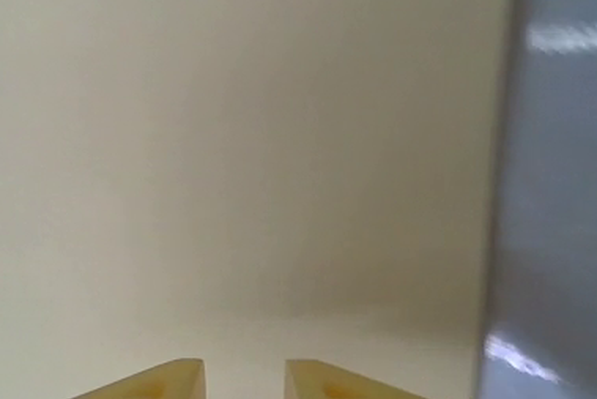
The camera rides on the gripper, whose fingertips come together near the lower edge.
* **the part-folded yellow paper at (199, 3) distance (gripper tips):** 7.7cm.
